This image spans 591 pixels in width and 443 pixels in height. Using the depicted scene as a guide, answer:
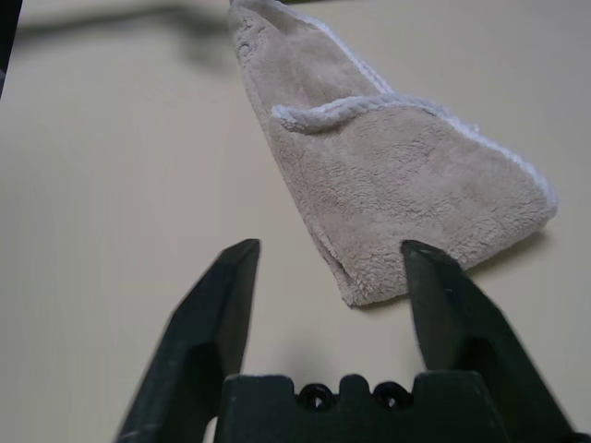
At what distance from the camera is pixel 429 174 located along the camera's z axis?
8.90 inches

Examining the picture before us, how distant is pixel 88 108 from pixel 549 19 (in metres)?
0.548

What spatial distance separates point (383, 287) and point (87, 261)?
0.162 m

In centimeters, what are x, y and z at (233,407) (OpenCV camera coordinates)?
(-0.9, 3.1, 6.0)

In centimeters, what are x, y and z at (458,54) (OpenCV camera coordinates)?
(17.9, -17.8, 38.1)

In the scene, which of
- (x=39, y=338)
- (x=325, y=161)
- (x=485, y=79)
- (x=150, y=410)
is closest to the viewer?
(x=150, y=410)

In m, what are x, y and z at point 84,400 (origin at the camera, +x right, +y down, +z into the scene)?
(-0.089, 0.077, 0.158)

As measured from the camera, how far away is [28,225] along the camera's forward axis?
0.214 meters

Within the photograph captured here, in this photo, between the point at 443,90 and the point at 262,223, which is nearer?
the point at 262,223

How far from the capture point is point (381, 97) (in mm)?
275

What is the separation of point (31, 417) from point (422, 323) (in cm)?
16.4

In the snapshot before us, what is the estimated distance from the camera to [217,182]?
24.2 centimetres

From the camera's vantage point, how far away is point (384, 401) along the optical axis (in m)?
0.064

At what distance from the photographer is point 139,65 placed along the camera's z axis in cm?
33.3

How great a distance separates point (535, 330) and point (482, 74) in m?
0.273

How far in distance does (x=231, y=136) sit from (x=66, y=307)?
15.7 cm

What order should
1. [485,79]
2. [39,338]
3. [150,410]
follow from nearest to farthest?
[150,410], [39,338], [485,79]

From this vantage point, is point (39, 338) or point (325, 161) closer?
point (39, 338)

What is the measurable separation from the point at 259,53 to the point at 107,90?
0.441 feet

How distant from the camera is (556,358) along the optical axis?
18.0cm

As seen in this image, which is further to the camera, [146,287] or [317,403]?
[146,287]

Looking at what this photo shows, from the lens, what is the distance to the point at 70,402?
157 millimetres

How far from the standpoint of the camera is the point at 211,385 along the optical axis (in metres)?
0.080
